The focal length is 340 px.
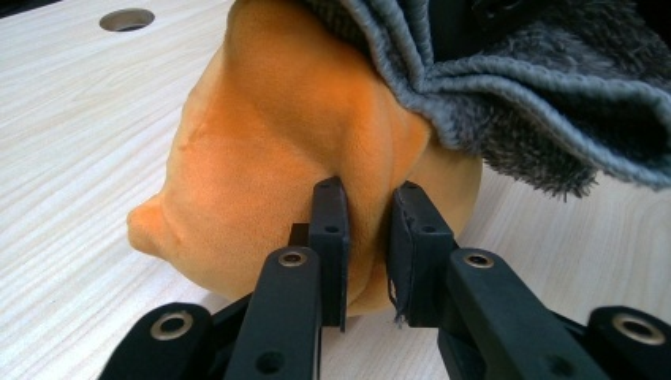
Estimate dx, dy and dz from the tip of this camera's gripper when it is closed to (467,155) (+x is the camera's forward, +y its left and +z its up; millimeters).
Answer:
(4, -35, 13)

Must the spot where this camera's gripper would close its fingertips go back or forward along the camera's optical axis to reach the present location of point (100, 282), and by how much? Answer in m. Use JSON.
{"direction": "forward", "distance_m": 0.054}

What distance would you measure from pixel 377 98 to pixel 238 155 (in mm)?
45

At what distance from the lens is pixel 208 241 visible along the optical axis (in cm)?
10.4

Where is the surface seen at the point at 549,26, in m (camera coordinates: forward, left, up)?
(0.103, -0.065, 0.050)

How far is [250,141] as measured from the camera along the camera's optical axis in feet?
0.331

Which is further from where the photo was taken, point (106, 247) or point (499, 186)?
point (499, 186)

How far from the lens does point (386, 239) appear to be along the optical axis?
3.91 inches

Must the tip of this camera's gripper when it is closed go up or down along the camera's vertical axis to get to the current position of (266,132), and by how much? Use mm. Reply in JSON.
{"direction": "up", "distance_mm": 19}

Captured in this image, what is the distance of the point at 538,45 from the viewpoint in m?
0.102

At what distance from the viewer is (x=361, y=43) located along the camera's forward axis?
0.093 metres

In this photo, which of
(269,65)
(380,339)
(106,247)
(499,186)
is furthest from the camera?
(499,186)

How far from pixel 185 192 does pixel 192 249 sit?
0.059ft

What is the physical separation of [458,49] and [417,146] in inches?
1.23

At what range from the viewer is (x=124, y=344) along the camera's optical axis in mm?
52

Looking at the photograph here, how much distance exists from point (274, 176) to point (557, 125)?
0.270ft

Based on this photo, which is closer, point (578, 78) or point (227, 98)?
point (578, 78)

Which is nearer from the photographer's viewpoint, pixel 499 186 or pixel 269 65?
pixel 269 65

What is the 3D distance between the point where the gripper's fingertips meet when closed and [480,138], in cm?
4.4

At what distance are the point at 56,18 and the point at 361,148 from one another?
39.5 centimetres

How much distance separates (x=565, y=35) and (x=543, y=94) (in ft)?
0.072

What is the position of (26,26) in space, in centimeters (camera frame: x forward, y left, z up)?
(31.5, 28.5, 15.1)

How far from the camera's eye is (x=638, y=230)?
7.98 inches

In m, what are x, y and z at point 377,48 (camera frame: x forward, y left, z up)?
(0.094, -0.011, 0.039)

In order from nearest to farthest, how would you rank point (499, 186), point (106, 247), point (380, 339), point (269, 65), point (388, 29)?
point (388, 29) → point (269, 65) → point (380, 339) → point (106, 247) → point (499, 186)

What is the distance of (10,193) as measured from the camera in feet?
0.642

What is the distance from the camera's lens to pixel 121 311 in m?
0.158
